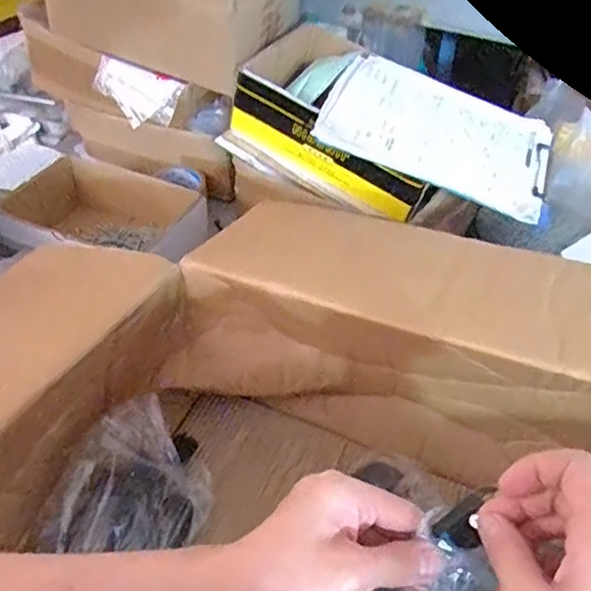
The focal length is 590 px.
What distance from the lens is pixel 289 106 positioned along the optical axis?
822 mm

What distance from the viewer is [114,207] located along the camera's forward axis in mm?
961

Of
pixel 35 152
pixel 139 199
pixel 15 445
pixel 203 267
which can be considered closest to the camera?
pixel 15 445

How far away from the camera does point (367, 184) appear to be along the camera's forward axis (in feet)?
2.720

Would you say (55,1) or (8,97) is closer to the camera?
(55,1)

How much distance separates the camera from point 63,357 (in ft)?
1.602

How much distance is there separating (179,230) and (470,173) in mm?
395

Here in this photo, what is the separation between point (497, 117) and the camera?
0.861 meters

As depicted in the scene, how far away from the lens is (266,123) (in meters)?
0.858

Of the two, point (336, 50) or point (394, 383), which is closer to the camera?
point (394, 383)

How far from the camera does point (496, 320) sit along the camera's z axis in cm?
53.1

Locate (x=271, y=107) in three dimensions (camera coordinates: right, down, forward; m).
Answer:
(-0.034, -0.266, 0.840)

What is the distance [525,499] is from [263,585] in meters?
0.149

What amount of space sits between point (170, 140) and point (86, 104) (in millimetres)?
189

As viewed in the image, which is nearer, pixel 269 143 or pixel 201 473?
pixel 201 473

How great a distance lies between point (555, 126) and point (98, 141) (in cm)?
73.5

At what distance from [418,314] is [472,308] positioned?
0.161ft

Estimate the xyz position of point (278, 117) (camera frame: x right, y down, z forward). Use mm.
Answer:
(-23, -252, 842)

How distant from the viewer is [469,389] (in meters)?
0.592

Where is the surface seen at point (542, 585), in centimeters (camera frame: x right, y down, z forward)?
(11.4, 13.5, 27.6)

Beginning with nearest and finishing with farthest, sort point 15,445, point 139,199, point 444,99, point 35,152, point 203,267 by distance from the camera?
point 15,445 → point 203,267 → point 444,99 → point 139,199 → point 35,152

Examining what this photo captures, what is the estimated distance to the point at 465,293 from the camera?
1.853 feet

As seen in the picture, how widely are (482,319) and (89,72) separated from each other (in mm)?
755
